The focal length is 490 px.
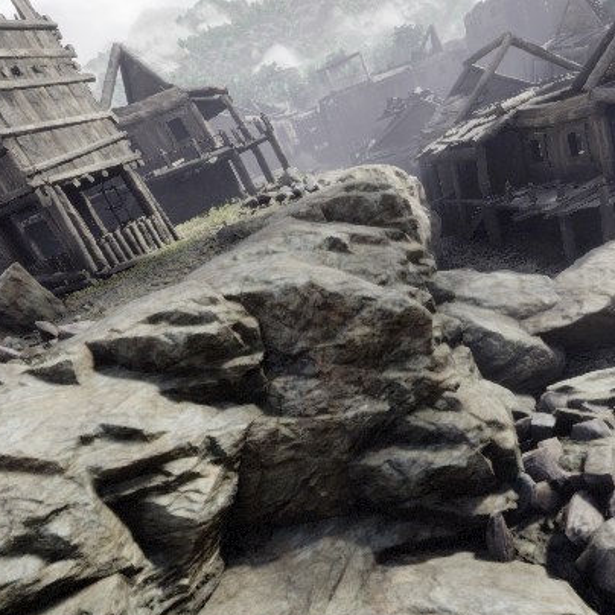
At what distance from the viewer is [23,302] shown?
11.9 metres

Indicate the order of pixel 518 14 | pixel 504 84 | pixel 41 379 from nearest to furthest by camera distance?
pixel 41 379 < pixel 504 84 < pixel 518 14

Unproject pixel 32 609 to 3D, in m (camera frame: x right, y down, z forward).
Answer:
(-3.16, 3.53, 5.74)

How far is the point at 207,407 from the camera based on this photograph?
8.14 meters

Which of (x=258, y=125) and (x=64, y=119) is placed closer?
(x=64, y=119)

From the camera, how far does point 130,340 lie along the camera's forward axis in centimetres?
825

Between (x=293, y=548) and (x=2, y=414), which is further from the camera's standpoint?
(x=293, y=548)

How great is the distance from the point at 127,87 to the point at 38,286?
21.4m

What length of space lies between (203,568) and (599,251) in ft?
47.4

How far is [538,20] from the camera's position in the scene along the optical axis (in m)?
58.4

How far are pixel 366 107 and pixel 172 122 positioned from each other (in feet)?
133

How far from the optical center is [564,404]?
10.6 meters

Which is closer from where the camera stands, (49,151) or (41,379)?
(41,379)

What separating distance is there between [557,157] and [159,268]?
16.6 metres

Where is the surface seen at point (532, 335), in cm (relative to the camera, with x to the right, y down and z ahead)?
(615, 78, 1264)

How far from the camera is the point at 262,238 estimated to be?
12852mm

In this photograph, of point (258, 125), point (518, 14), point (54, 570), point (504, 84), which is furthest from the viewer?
point (518, 14)

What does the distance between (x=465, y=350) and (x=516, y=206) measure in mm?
10895

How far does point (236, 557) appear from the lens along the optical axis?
799 centimetres

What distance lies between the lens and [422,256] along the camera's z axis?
1442cm

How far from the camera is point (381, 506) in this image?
8.73 meters

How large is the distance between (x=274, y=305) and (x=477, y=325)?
6270mm

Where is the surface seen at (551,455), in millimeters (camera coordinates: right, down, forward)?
(4738, 2876, 8652)
